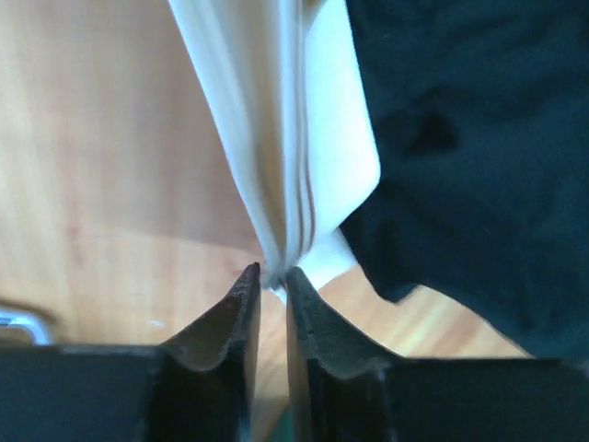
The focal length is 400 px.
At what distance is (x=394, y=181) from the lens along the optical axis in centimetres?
13.4

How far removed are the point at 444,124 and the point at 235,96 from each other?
6.3cm

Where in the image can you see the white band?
[275,138]

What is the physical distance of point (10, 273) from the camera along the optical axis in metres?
0.17

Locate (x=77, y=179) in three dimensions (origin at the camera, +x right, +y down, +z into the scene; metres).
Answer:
(-0.078, -0.015, 0.139)

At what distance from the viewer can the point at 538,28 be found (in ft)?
0.34

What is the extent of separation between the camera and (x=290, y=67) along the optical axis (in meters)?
0.11

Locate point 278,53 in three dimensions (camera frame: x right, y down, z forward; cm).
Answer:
(-0.4, -4.5, 10.6)

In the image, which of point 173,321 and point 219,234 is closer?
point 219,234

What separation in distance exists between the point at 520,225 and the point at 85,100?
15.0 cm

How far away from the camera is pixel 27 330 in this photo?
0.18 meters

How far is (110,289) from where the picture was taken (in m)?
0.18

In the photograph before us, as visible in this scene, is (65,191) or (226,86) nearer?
(226,86)

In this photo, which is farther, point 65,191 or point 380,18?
point 65,191

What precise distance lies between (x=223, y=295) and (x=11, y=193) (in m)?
0.09

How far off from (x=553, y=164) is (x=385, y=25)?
0.231 feet

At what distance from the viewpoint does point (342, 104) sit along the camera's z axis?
116 millimetres

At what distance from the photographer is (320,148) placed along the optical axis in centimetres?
12.2
